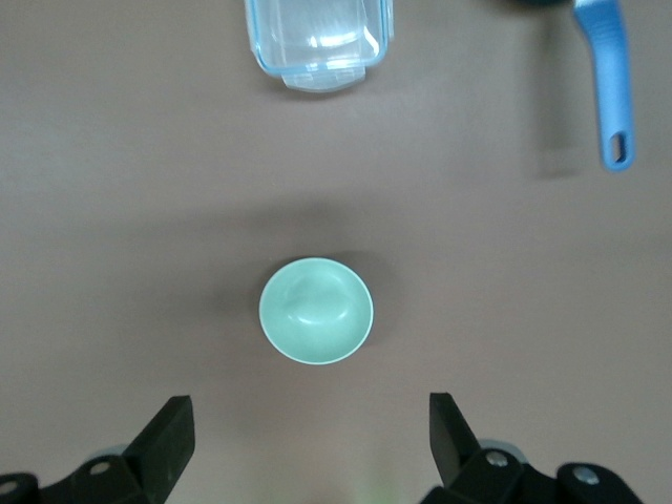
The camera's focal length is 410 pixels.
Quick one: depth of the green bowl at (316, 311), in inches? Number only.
20.6

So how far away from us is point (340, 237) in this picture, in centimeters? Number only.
50.4

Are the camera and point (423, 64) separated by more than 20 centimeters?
yes

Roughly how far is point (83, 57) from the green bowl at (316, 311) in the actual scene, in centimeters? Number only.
39.8

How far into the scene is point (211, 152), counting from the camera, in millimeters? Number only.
478

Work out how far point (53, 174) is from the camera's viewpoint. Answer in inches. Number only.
19.3

